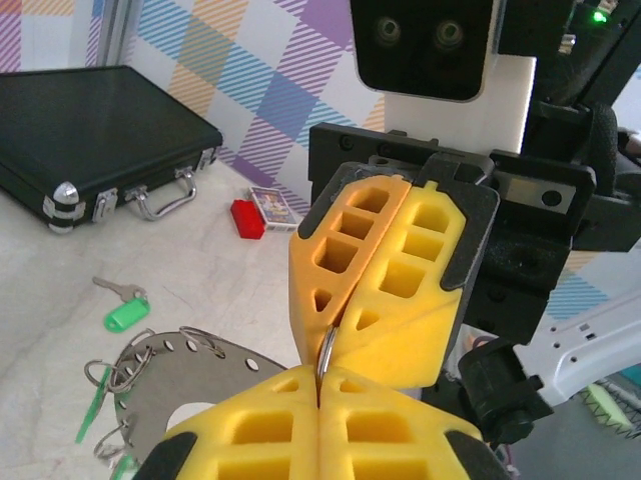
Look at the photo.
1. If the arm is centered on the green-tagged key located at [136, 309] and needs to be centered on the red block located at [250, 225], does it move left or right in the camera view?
right
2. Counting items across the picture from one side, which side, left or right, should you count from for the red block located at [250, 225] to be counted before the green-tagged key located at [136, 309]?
right
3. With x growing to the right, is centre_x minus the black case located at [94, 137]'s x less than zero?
no
